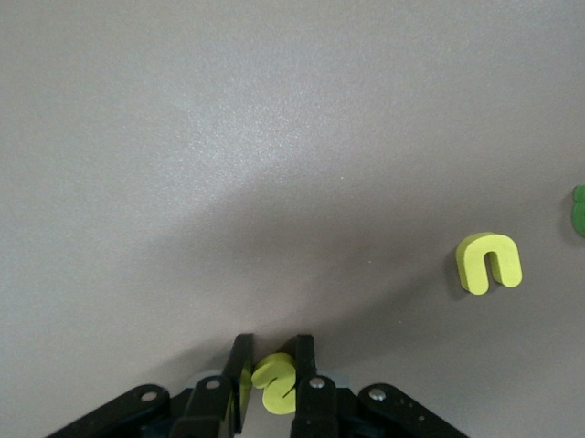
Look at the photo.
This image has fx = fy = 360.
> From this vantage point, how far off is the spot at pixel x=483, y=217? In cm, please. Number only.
15.1
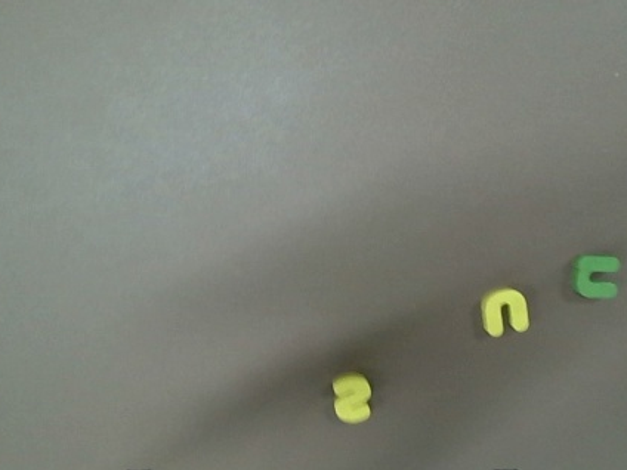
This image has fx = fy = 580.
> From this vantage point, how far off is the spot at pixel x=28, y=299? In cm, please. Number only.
29.9
